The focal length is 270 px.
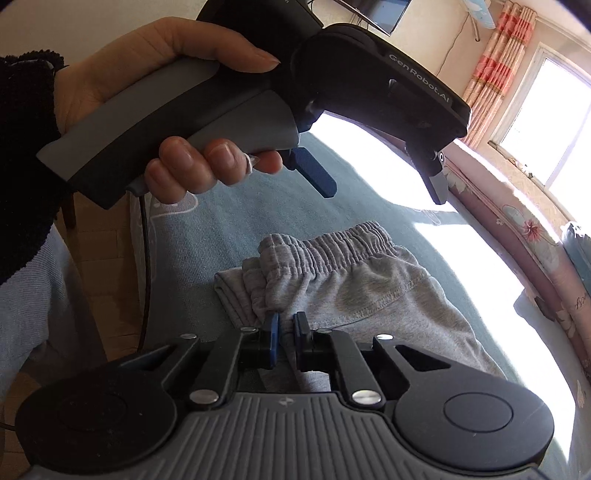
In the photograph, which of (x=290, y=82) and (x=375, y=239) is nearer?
(x=290, y=82)

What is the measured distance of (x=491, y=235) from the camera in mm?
838

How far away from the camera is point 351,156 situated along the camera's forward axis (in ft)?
2.13

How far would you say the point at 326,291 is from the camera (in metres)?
0.21

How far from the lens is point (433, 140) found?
0.12 metres

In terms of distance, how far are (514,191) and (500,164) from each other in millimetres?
1649

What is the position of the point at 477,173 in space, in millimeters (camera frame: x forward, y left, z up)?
(877, -759, 323)

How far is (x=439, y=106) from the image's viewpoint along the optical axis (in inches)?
3.83

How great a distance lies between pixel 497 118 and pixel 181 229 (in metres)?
2.80

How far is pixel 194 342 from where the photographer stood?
3.33 inches

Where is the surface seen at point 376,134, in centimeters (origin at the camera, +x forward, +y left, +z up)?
(108.6, -38.8, 52.6)

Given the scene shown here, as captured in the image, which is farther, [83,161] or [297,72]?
[297,72]

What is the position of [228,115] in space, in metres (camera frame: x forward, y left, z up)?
(0.128, 0.031, 0.072)

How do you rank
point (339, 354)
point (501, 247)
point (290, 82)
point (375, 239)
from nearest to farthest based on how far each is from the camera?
point (339, 354), point (290, 82), point (375, 239), point (501, 247)

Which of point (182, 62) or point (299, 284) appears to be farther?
point (299, 284)

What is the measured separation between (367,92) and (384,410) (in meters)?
0.13

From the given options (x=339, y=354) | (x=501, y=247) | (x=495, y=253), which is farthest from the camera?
(x=501, y=247)

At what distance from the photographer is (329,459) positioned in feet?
0.13

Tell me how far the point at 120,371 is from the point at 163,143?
0.329ft

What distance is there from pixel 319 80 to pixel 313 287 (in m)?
0.15

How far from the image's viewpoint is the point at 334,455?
1.62 inches

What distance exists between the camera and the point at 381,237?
278 mm

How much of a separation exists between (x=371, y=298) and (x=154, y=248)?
0.20 meters
